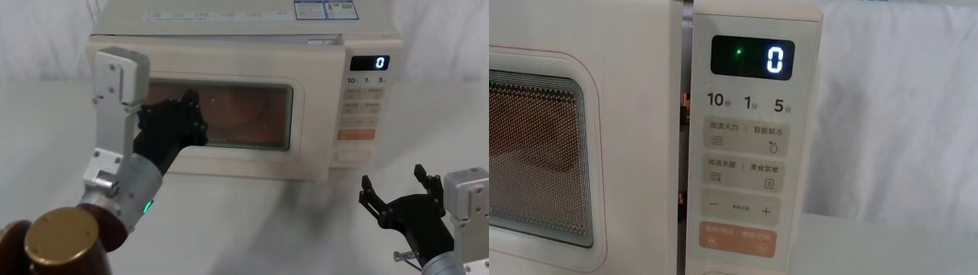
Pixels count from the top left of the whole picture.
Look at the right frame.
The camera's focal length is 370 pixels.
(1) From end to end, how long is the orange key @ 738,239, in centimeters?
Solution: That's around 5.7 cm.
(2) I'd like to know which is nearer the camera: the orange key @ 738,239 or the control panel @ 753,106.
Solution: The control panel is nearer the lens.
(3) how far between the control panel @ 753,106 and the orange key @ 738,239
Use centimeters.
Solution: Looks like 9.8 cm.
